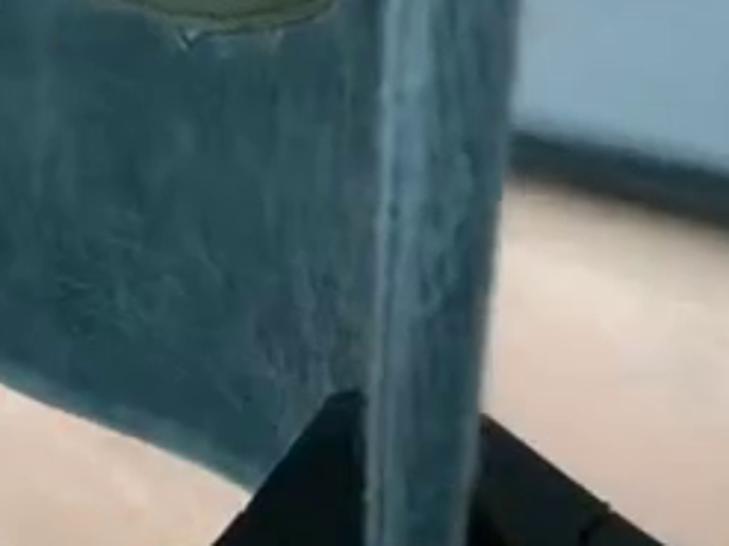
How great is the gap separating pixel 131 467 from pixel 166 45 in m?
0.325

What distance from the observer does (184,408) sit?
0.488 feet

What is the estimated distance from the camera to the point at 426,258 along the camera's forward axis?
2.46 inches

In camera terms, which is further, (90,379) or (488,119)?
(90,379)

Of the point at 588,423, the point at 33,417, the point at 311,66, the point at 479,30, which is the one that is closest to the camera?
the point at 479,30

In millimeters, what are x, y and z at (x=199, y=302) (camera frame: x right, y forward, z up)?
(-26, 146, -5)

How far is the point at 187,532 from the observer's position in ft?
1.299

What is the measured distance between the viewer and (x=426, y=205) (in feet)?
0.201

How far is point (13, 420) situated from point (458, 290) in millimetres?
465

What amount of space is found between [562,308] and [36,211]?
258mm

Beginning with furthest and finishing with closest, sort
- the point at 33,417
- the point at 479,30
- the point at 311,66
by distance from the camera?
the point at 33,417
the point at 311,66
the point at 479,30

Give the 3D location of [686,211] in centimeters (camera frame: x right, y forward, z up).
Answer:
(12.1, 36.9, 2.4)

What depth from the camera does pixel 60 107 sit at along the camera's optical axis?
0.146 m

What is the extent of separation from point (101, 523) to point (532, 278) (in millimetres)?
218

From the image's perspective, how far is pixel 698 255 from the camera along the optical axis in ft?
1.175

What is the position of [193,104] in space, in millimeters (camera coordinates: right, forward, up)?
(-26, 141, 25)

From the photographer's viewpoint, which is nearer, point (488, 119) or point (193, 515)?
point (488, 119)

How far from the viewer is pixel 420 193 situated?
6.1 centimetres

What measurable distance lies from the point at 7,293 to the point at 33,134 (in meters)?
0.027

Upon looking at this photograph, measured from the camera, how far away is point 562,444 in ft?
1.134

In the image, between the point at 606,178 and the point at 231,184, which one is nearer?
the point at 231,184

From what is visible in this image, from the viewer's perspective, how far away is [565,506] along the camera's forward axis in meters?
0.076
